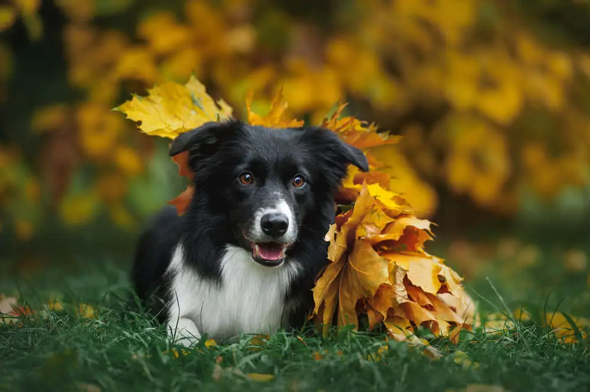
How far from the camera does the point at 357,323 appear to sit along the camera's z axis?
3.09 meters

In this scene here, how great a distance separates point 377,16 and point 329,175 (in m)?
2.49

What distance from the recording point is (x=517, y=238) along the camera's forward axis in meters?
8.11

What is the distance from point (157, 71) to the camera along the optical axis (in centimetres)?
510

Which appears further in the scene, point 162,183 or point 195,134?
point 162,183

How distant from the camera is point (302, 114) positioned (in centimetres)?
558

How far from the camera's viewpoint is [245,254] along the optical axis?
10.5 ft

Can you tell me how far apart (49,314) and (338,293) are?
1470 millimetres

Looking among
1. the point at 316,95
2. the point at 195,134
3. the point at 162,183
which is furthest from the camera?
the point at 162,183

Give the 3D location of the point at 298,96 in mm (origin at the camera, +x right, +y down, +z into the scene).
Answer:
(30, -837, 5117)

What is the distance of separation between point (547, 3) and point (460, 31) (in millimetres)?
915

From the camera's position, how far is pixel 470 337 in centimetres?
307

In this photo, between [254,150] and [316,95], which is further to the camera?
[316,95]

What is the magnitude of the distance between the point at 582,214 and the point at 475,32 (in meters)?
5.50

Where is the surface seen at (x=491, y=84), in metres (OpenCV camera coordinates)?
(1.93, -1.10, 5.95)

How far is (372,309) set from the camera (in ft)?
10.1

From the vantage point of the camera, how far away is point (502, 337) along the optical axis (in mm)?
3004

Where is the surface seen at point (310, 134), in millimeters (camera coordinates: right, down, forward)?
(83, -332, 3275)

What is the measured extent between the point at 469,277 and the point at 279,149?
325 cm

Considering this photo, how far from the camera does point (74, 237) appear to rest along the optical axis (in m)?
7.93

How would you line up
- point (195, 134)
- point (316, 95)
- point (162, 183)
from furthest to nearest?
point (162, 183) → point (316, 95) → point (195, 134)

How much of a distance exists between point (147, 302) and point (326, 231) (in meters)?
1.17

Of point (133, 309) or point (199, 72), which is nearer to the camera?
point (133, 309)
